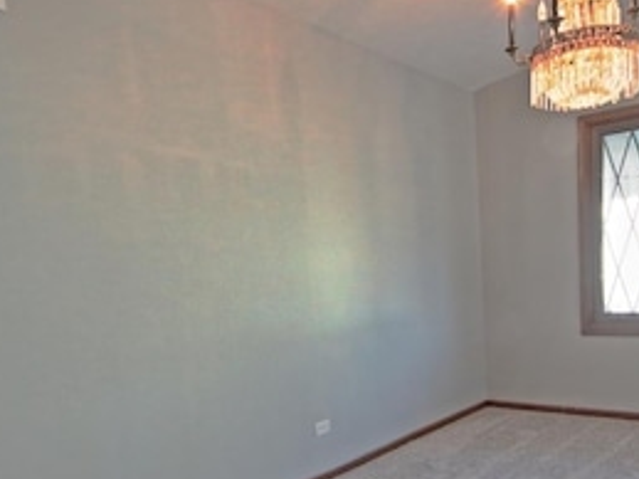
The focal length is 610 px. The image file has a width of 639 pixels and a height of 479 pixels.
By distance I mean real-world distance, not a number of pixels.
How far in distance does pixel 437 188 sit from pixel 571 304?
1368mm

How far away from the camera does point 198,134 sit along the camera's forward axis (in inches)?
124

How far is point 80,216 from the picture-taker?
273 cm

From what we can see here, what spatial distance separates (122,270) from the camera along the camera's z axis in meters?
2.82

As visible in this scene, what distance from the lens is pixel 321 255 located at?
364 centimetres

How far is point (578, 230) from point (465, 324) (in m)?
1.14

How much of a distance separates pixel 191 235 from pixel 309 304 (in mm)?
809

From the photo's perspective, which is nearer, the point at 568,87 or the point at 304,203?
the point at 568,87

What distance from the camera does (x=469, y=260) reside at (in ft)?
16.0

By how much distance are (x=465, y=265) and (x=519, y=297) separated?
0.53 m

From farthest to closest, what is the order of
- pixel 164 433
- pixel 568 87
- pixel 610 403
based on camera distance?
pixel 610 403 → pixel 164 433 → pixel 568 87

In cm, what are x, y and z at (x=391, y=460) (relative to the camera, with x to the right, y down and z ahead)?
(47, 142, 374)

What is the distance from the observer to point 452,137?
4771mm

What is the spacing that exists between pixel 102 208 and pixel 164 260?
33cm

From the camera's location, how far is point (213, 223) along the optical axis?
315 cm

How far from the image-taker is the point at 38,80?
2.69m

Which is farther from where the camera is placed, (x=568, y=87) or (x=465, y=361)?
(x=465, y=361)

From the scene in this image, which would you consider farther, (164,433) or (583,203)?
(583,203)

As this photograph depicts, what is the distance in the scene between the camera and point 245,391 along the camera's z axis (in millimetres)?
3190

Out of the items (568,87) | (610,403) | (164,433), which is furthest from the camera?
(610,403)

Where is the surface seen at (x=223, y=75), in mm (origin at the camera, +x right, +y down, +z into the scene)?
(-416, -757, 3270)

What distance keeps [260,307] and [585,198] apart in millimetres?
2669

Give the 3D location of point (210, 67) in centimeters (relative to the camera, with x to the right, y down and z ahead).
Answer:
(-46, -78, 322)
